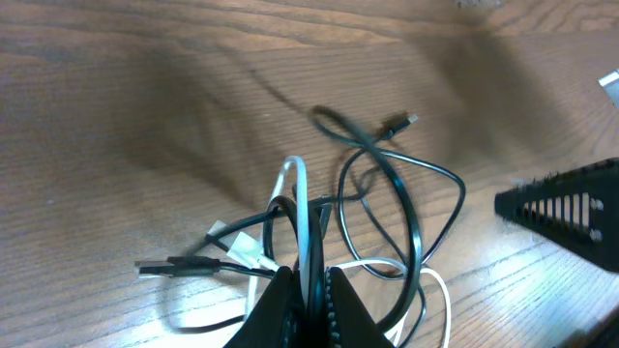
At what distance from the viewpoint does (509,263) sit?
0.34 metres

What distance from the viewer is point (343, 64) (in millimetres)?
277

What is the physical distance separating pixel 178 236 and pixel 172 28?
14.4 cm

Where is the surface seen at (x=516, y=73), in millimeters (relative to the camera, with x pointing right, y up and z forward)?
(255, 125, 387)

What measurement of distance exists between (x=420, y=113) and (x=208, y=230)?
8.81 inches

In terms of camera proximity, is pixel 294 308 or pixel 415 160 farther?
pixel 415 160

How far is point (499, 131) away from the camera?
1.173ft

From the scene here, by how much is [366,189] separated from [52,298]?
22.1cm

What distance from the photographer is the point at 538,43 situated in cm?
41.8

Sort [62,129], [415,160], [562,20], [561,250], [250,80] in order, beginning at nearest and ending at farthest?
1. [62,129]
2. [250,80]
3. [415,160]
4. [561,250]
5. [562,20]

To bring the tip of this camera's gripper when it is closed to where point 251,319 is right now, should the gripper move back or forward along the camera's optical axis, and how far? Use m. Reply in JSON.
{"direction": "back", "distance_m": 0.032}

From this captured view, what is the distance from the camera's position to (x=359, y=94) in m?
0.28

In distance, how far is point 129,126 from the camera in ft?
0.65

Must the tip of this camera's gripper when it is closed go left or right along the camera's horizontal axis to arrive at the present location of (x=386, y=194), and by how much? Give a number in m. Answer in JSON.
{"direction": "right", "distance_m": 0.067}

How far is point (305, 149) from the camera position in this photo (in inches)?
9.87

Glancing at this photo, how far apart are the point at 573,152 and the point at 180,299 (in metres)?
0.50

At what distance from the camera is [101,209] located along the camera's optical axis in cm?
18.7

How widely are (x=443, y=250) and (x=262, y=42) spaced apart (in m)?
0.25

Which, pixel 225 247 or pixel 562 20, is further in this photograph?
pixel 562 20

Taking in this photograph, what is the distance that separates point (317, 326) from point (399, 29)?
1.014 feet

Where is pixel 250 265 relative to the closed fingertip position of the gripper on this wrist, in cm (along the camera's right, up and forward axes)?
(-4.2, -3.0, 12.5)

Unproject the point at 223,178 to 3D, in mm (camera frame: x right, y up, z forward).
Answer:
(-62, -3, 221)

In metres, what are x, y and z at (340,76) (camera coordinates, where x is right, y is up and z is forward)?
(0.025, 0.085, 0.274)

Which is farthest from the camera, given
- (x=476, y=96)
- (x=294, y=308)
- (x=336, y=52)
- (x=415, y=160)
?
(x=476, y=96)

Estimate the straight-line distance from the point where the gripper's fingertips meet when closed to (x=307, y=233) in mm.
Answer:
16

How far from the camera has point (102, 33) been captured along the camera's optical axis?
20.0cm

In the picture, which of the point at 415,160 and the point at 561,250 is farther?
the point at 561,250
